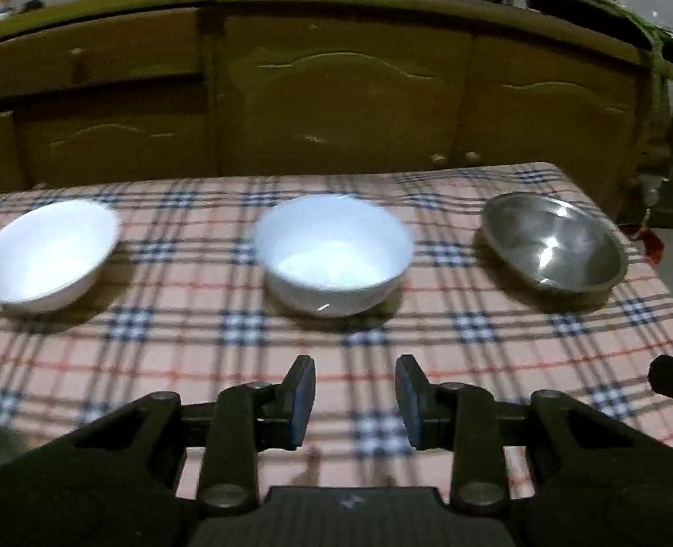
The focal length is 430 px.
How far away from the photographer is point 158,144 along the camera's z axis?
583mm

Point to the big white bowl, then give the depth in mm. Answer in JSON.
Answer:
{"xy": [334, 253], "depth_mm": 358}

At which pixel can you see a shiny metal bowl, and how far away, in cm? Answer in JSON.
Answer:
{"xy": [551, 242], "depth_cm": 41.3}

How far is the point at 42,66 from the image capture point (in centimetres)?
46.3

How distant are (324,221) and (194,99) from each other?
335 millimetres

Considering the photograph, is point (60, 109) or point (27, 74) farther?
point (60, 109)

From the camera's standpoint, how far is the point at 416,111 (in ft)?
1.852

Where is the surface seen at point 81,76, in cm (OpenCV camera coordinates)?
(-35.9, -27.1, 48.3)

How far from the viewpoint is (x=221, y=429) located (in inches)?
3.07

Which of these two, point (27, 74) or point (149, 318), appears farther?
point (27, 74)

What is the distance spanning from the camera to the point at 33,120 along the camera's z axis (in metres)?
0.531

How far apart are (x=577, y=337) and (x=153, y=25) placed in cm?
59.0

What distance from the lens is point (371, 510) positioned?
0.195 feet

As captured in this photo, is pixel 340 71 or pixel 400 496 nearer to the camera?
pixel 400 496

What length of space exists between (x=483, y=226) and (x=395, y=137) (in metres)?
0.262

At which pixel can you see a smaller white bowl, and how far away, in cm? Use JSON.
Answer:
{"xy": [46, 253], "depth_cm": 33.6}

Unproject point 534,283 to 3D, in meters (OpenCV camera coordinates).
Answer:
(0.172, 0.009, 0.350)

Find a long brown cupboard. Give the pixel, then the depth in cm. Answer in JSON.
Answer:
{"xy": [345, 101], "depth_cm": 55.3}

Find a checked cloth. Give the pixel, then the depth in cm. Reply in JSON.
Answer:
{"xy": [216, 334], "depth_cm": 31.0}

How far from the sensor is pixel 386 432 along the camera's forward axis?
258 mm

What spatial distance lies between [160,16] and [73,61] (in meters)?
0.142

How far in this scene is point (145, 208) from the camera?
16.94 inches
